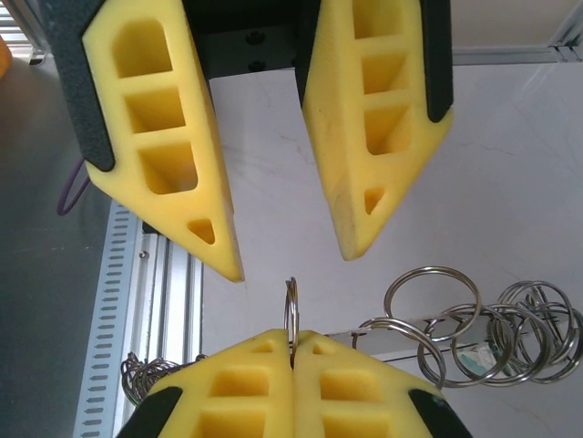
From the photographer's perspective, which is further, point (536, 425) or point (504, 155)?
point (504, 155)

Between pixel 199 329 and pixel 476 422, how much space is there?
32.7cm

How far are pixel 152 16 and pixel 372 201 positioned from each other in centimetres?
6.0

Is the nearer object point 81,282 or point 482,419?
point 482,419

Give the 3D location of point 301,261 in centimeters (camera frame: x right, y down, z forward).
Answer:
(1.6, 5.5, 46.7)

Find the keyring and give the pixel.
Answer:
(291, 306)

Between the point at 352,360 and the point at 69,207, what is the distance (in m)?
0.522

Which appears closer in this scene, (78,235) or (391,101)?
(391,101)

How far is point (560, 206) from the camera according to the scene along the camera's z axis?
51.9cm

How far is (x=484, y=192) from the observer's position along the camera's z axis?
525mm

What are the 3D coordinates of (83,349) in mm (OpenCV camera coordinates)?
(-238, 149, 408)

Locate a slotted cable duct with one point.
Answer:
(105, 347)

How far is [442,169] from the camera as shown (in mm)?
543

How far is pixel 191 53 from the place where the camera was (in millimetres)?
73

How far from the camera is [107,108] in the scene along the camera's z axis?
71 mm

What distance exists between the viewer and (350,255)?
89 mm

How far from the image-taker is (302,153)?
0.547m

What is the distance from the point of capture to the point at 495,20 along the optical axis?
0.699 meters

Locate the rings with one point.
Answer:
(483, 329)

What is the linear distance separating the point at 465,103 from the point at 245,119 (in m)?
0.374
